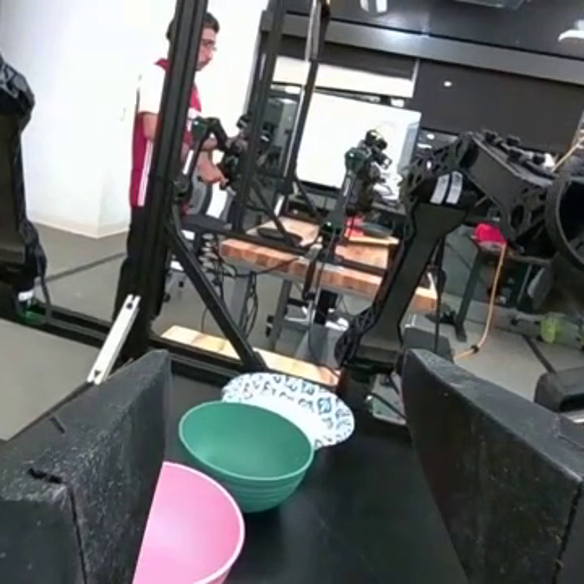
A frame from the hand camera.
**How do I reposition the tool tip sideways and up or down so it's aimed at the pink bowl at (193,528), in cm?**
About 6.2 cm left and 32.3 cm down.

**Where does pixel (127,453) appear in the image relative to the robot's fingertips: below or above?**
In the image, pixel (127,453) is below the robot's fingertips.

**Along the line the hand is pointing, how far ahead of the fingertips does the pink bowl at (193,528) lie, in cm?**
Still 29.4 cm.

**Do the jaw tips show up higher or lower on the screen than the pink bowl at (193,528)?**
The jaw tips are higher in the picture.

